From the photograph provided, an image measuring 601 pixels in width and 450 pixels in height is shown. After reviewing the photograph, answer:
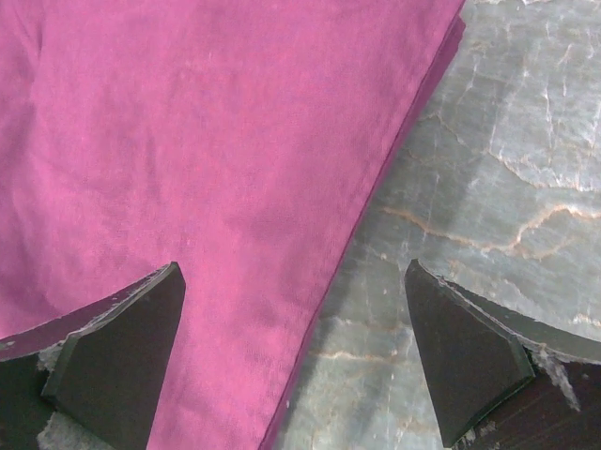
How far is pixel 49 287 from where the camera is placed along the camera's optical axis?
0.781 ft

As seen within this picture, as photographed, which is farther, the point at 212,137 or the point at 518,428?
the point at 212,137

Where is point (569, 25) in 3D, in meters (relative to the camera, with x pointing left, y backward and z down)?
(-0.161, -0.242, -0.119)

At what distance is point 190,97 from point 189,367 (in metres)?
0.155

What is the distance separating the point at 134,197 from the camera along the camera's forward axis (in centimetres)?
24.5

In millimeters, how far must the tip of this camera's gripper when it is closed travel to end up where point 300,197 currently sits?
60

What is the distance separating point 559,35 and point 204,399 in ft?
0.963

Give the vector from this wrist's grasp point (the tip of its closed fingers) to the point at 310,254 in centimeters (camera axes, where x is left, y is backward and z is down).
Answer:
(-0.8, -5.2, -0.3)

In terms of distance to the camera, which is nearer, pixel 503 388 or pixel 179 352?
pixel 503 388

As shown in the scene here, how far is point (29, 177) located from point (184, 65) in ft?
0.448

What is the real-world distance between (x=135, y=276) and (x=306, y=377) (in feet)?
0.406

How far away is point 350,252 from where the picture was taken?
0.861ft

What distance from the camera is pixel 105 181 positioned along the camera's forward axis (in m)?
0.253

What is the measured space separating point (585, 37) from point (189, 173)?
0.806 ft

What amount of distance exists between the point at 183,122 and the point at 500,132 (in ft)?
0.626

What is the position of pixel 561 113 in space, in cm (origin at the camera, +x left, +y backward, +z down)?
(-15.2, -23.7, -6.5)

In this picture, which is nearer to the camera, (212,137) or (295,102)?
(295,102)

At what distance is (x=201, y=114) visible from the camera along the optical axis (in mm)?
237

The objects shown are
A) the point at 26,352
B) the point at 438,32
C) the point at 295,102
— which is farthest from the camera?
the point at 295,102

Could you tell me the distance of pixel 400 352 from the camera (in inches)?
9.69

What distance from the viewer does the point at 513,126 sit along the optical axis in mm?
244

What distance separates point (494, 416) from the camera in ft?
0.275

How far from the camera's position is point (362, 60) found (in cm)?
20.0

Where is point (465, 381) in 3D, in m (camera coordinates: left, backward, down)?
(-0.040, -0.098, 0.038)

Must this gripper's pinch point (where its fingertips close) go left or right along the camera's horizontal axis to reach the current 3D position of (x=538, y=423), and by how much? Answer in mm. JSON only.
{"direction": "right", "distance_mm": 43}

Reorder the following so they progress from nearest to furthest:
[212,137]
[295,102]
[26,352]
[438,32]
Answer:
[26,352] → [438,32] → [295,102] → [212,137]

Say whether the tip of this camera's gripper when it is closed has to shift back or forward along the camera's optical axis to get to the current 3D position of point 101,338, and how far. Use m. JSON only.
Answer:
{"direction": "back", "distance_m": 0.062}
